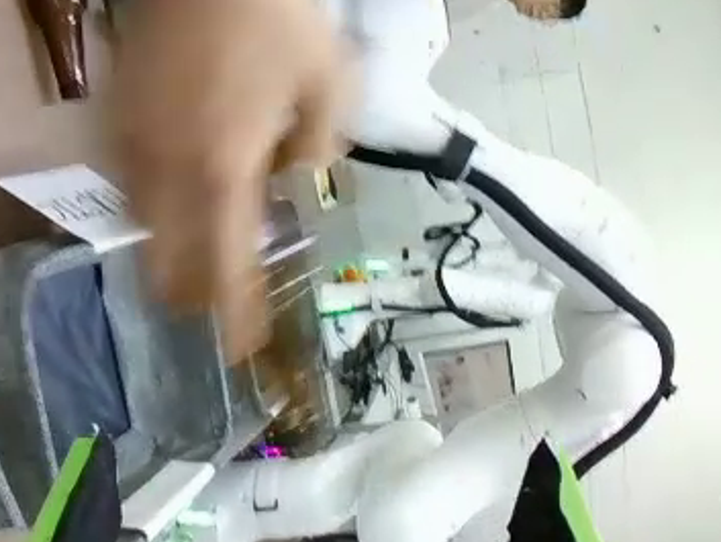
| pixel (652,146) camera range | 3.3 m. |
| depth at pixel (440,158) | 0.7 m. |
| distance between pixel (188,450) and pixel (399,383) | 2.4 m. |
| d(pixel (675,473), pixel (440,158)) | 3.5 m. |
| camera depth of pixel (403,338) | 3.1 m. |
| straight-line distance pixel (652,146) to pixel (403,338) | 1.5 m. |
